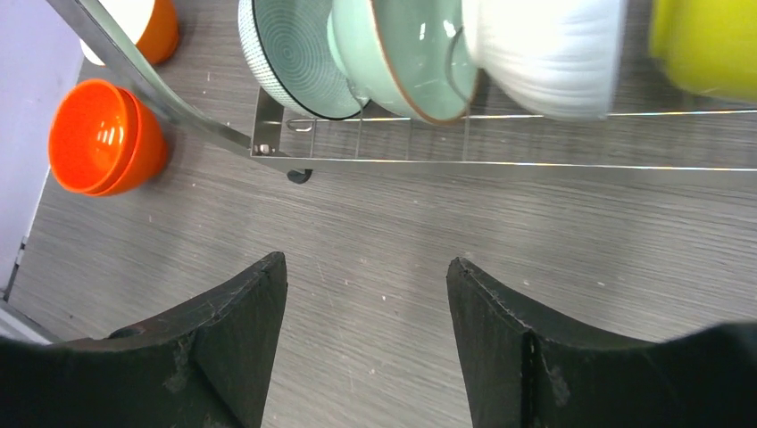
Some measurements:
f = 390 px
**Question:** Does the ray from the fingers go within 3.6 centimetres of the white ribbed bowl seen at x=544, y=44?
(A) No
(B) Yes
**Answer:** (A) No

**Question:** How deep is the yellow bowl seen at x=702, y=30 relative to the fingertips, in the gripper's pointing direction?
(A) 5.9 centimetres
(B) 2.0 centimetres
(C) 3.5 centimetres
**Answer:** (A) 5.9 centimetres

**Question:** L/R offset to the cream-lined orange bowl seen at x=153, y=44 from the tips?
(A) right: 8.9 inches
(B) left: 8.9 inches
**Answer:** (B) left: 8.9 inches

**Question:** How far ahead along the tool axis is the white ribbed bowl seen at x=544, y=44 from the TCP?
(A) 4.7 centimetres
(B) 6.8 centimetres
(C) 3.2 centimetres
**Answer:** (B) 6.8 centimetres

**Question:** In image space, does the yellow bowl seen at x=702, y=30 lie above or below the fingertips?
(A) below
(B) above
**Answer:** (B) above

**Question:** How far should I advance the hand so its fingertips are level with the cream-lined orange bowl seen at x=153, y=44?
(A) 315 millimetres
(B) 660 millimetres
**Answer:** (A) 315 millimetres

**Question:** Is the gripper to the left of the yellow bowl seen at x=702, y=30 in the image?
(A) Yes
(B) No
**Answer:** (A) Yes

